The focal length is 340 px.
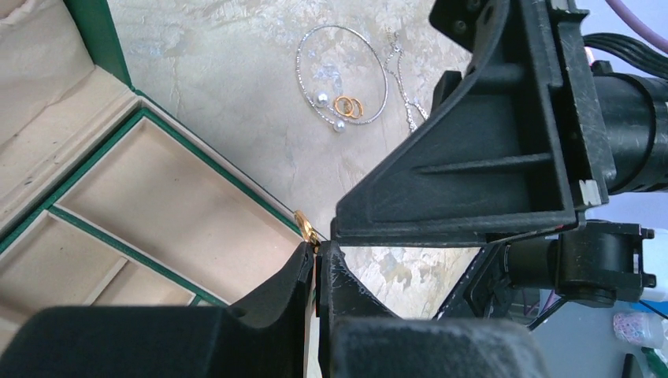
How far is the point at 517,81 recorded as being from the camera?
0.134 m

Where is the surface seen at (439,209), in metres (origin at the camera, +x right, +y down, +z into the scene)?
(0.037, 0.006, 0.126)

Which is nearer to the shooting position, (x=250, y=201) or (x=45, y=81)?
(x=45, y=81)

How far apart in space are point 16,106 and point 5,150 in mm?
24

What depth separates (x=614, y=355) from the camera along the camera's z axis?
0.608 metres

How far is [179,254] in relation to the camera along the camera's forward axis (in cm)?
20.4

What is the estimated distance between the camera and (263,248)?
0.234 meters

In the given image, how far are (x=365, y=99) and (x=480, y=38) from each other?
0.719ft

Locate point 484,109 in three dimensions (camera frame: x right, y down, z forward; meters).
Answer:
(0.059, -0.034, 0.137)

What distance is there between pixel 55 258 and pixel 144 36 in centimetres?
16.6

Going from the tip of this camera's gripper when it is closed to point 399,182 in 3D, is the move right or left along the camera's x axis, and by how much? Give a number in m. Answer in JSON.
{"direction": "right", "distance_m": 0.031}

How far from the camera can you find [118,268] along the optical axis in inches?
6.79

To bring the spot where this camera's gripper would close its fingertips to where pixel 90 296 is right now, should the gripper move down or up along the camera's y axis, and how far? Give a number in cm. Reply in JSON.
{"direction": "down", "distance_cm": 2.7}

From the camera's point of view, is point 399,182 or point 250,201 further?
point 250,201

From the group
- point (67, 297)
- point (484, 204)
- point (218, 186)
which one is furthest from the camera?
point (218, 186)

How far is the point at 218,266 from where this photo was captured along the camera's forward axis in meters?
0.216

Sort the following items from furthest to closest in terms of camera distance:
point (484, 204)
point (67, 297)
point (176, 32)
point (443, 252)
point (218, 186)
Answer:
point (443, 252)
point (176, 32)
point (218, 186)
point (67, 297)
point (484, 204)

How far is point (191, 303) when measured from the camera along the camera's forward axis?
7.39 inches

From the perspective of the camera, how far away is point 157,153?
0.202 metres

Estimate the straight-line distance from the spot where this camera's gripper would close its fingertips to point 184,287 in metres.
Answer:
0.091

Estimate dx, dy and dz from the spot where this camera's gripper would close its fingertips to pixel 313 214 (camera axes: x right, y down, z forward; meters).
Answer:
(-0.015, -0.005, 0.159)

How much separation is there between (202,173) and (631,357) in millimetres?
826

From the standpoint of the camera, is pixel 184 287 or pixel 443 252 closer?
pixel 184 287

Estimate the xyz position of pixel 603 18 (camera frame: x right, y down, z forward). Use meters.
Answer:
(0.380, -0.249, 0.481)

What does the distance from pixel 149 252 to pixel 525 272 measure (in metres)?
0.412

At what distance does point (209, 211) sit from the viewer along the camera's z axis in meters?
0.217

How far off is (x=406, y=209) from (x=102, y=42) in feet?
0.516
